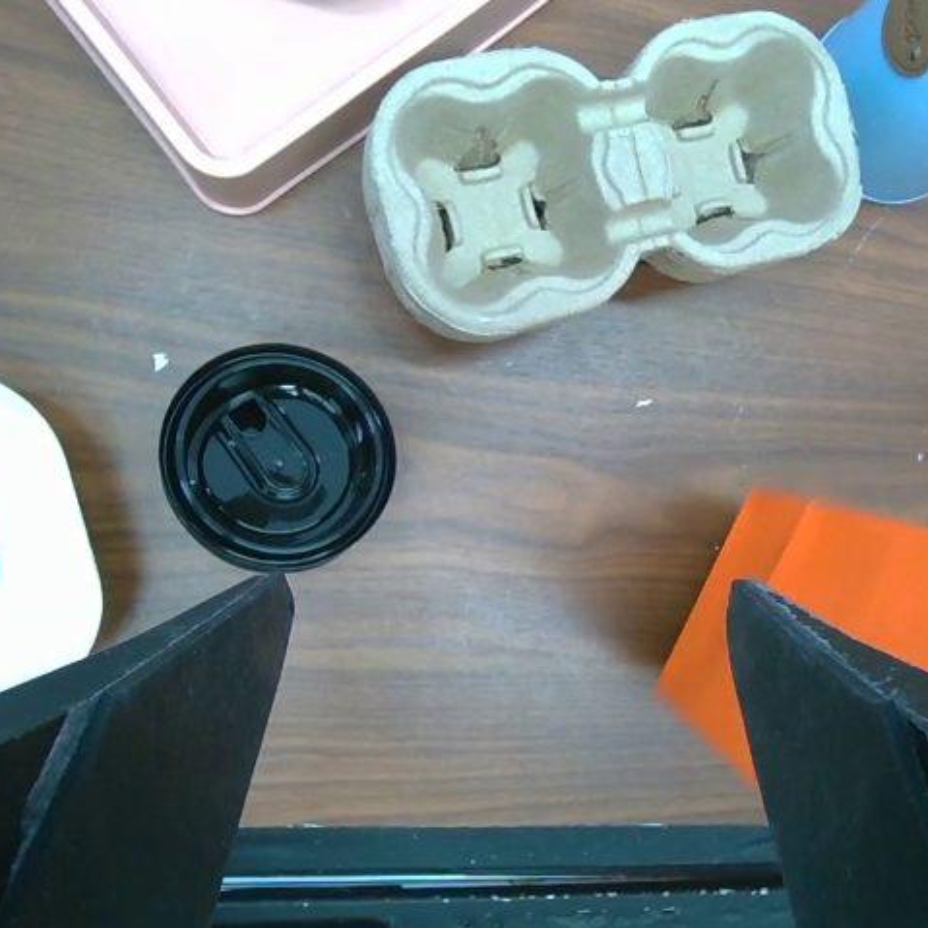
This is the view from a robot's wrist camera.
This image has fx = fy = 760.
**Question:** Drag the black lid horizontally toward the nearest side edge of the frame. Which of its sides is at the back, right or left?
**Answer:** Right

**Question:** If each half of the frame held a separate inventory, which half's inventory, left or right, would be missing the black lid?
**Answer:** Right

